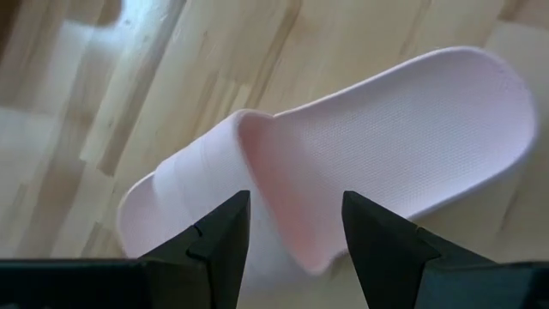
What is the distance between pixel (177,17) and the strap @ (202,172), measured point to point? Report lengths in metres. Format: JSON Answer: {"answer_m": 0.17}
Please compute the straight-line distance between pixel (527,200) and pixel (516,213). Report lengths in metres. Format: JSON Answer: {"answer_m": 0.01}
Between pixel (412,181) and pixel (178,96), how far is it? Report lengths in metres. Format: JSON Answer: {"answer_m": 0.19}
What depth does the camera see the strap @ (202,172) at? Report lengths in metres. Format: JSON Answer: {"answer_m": 0.14}
